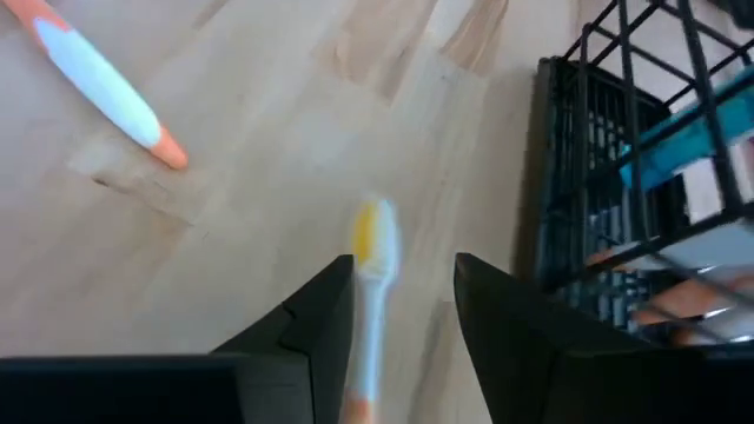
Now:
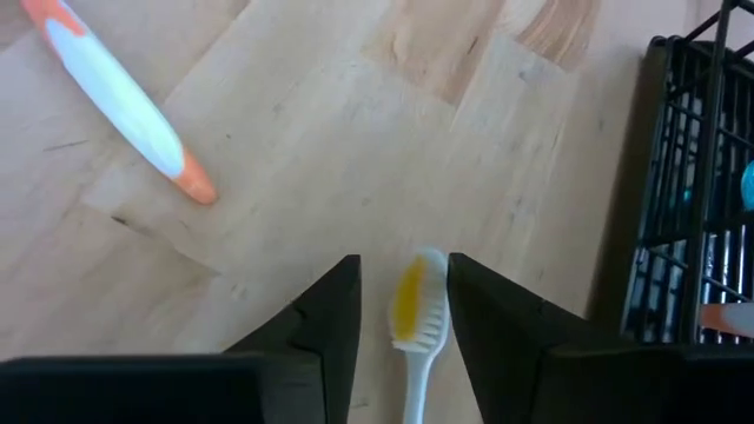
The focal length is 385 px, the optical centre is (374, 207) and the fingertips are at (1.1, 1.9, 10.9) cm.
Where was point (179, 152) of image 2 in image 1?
[156, 127]
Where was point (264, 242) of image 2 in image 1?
[231, 199]
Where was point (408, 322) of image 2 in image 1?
[361, 255]
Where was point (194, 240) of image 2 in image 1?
[169, 198]
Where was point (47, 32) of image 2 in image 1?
[35, 28]
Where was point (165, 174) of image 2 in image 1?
[142, 145]
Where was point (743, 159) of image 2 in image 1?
[608, 141]
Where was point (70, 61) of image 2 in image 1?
[55, 52]
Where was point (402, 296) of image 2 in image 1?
[355, 238]
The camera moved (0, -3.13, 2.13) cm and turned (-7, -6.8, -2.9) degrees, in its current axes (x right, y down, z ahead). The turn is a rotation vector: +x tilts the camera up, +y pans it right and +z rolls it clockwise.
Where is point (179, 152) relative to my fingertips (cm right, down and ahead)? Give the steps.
Match in image 1: (156, 127)
Lens distortion: small
With the camera's turn undone = (156, 127) rotated by (7, 6.8, 2.9) degrees = (212, 73)
Parallax in y = 73 - 152 = -79 px
Pixels from centre = 73 - 207 = -134 px
Depth = (focal length × move down - pixels from centre × move ahead) / parallax = (385 × (-3.13) - (-134) × 2.13) / (-79) = (-1205.05 - (-285.42)) / (-79) = -919.63 / (-79) = 11.6 cm
Right of the camera = (x - centre x) × depth / focal length = (179 - 374) × 11.6 / 385 = -5.9 cm
Down from the camera = (y - centre y) × depth / focal length = (152 - 207) × 11.6 / 385 = -1.7 cm
From the fingertips = (right, down, depth) - fingertips = (-5.9, -1.7, 11.6) - (1.1, 1.9, 10.9) = (-7.0, -3.6, 0.7) cm
Between the fingers? no
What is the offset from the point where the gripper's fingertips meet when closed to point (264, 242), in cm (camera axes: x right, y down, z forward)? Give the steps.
Match in image 1: (231, 199)
Lens distortion: small
With the camera's turn undone = (231, 199) rotated by (7, 6.8, 2.9) degrees = (282, 147)
Parallax in y = 147 - 242 = -95 px
Pixels from centre = 147 - 207 = -60 px
Depth = (focal length × move down - pixels from centre × move ahead) / parallax = (385 × (-3.13) - (-60) × 2.13) / (-95) = (-1205.05 - (-127.8)) / (-95) = -1077.25 / (-95) = 11.3 cm
Right of the camera = (x - centre x) × depth / focal length = (264 - 374) × 11.3 / 385 = -3.2 cm
Down from the camera = (y - centre y) × depth / focal length = (242 - 207) × 11.3 / 385 = 1.0 cm
From the fingertips = (right, down, depth) - fingertips = (-3.2, 1.0, 11.3) - (1.1, 1.9, 10.9) = (-4.3, -0.9, 0.4) cm
Between the fingers? maybe
